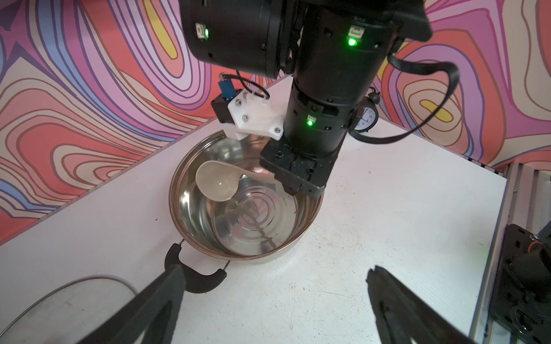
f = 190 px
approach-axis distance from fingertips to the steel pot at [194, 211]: 218 millimeters
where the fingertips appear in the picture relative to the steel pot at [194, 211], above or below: below
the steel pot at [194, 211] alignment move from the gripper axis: 150 millimeters to the left, 136 millimeters down
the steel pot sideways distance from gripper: 150 millimeters to the left
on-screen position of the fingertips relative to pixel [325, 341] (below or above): above
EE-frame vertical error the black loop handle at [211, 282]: 144 millimeters down
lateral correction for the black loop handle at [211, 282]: left
